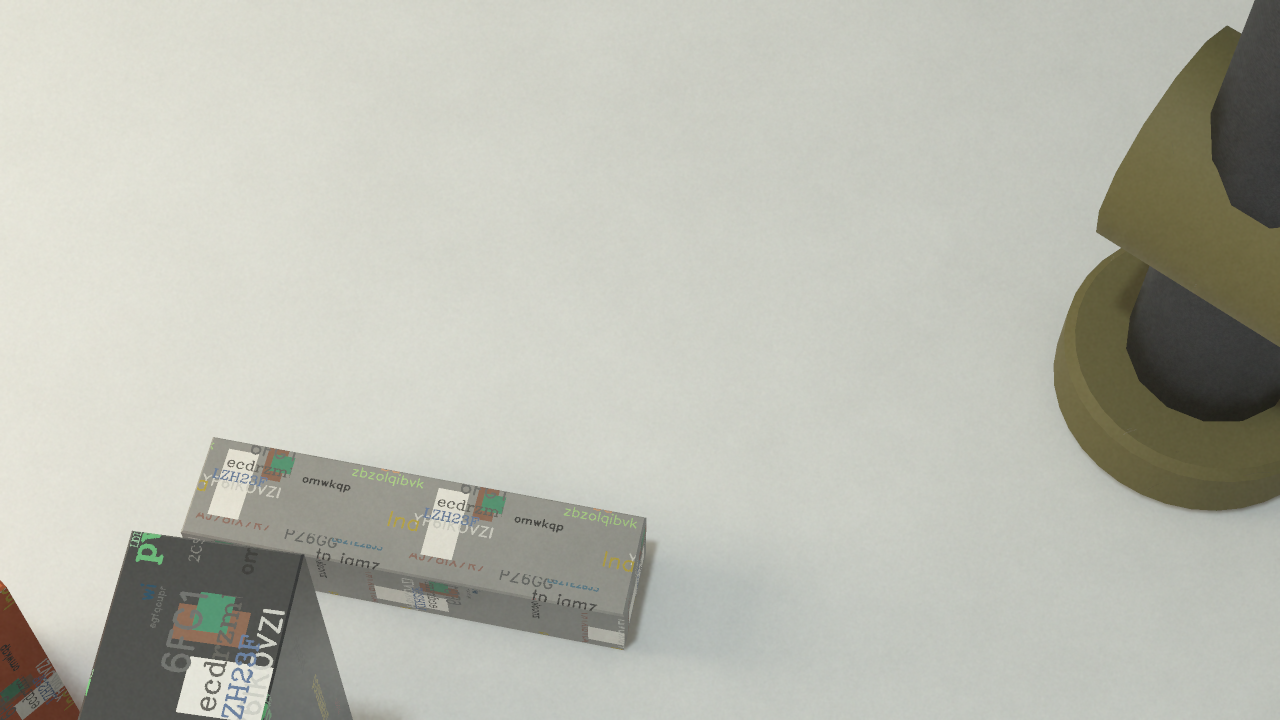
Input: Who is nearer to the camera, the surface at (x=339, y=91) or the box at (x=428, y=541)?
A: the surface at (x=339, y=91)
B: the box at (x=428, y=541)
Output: B
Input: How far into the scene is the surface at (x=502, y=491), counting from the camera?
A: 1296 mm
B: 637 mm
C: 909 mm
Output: C
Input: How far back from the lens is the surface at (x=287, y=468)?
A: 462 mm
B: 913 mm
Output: B
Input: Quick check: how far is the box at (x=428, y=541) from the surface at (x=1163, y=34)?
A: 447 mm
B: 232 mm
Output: A
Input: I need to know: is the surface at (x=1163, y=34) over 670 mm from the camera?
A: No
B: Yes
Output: B
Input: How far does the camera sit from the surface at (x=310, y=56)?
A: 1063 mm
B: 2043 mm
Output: A
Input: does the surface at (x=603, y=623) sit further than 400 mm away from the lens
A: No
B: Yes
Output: B
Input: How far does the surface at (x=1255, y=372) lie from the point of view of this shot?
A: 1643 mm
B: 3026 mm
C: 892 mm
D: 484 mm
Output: C
